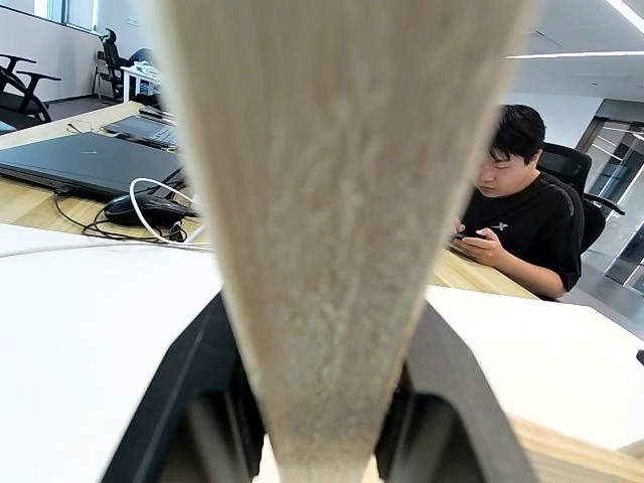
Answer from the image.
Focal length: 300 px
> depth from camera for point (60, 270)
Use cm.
31 cm.
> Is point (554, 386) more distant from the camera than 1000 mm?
No.
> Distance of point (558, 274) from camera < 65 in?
Yes.
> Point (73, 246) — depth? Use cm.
35 cm.
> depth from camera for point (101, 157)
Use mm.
589 mm.
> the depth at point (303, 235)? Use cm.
4 cm.
